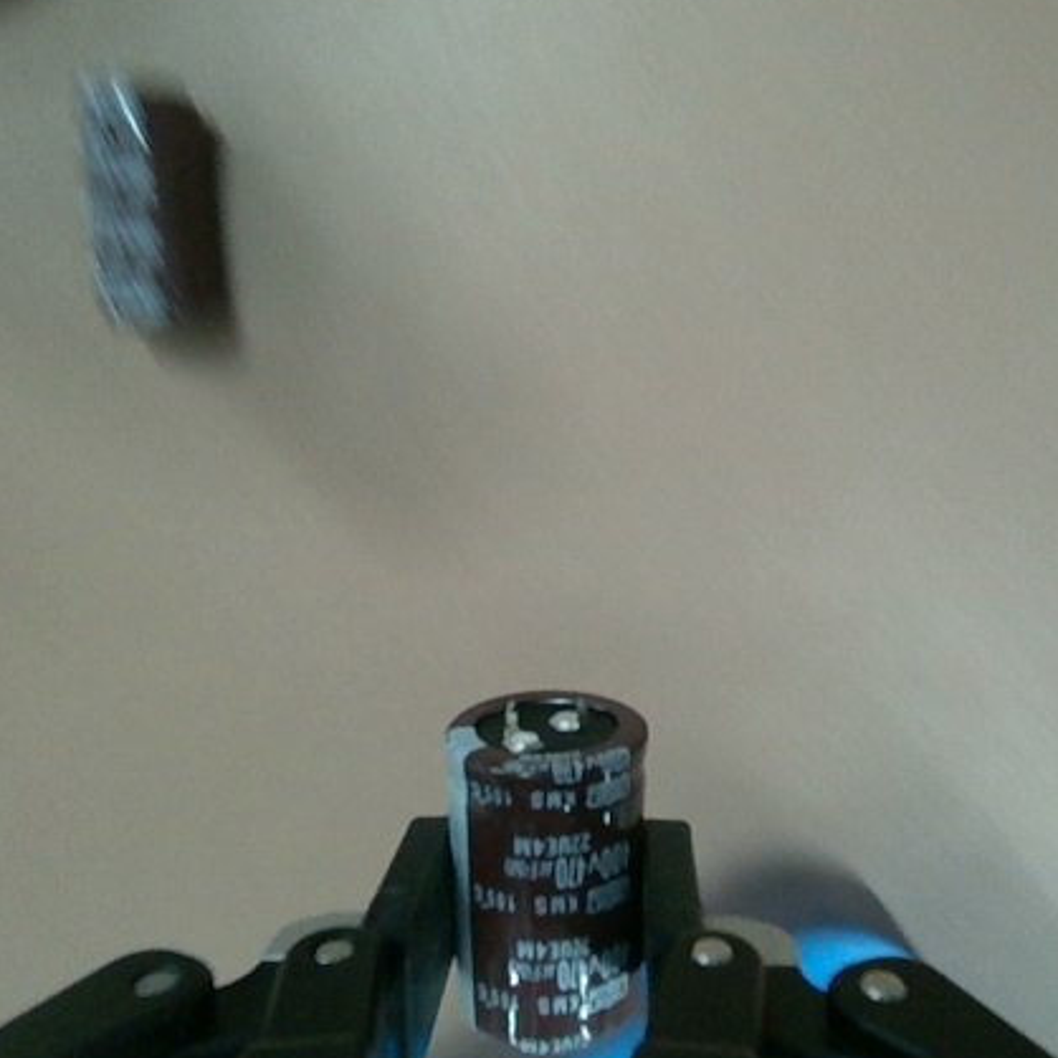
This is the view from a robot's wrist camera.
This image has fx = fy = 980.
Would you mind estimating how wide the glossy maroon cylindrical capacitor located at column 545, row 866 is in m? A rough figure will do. 0.03
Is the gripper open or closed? The gripper is closed around an object.
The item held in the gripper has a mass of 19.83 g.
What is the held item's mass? 19.83 g
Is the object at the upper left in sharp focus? No, it's blurry
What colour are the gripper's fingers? Black
